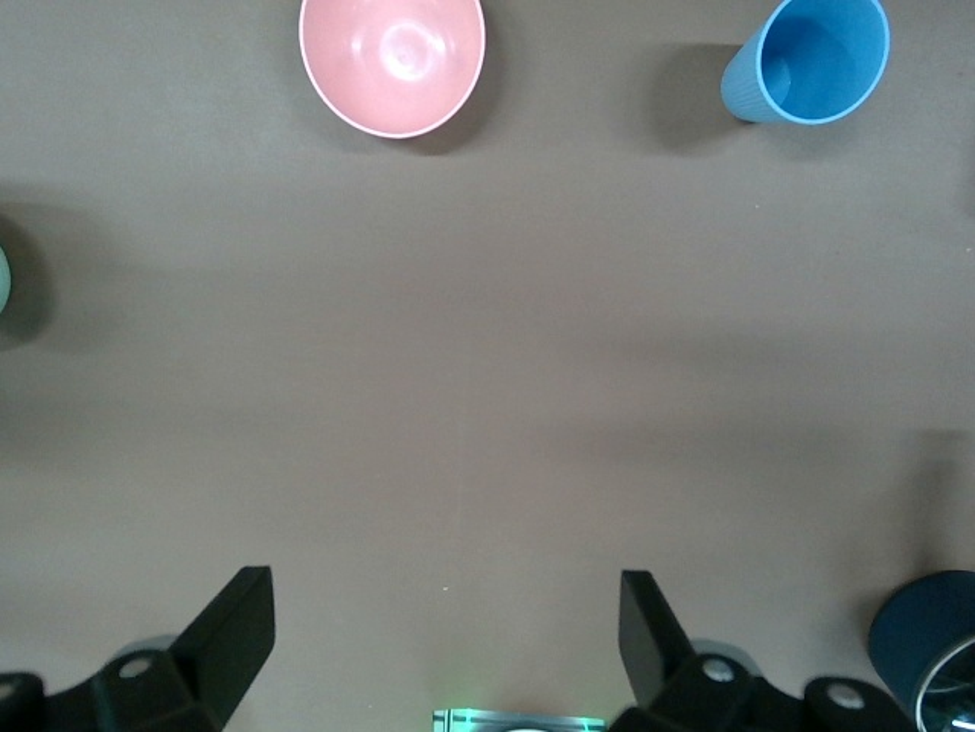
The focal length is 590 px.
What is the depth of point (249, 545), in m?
0.609
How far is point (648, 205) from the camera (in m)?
0.503
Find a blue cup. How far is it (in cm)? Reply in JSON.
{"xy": [814, 61], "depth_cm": 43.4}
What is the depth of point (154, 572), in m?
0.622
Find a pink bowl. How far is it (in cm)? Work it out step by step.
Position in the image: (393, 64)
Edges: (306, 68), (480, 68)
Span in the image = 480 - 306 = 174 px
Real span ~ 12.9 cm
Distance = focal length * real span / span in the image = 590 * 12.9 / 174 = 43.7 cm
